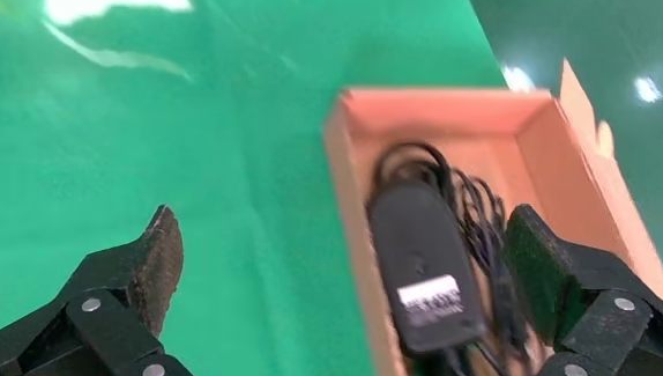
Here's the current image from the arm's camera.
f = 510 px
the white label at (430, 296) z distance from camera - 12 inches.
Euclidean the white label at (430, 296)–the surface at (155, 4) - 11 inches.
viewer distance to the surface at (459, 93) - 14 inches.
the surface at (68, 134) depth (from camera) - 12 inches.
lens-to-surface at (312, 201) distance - 13 inches.
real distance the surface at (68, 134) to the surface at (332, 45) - 8 inches.
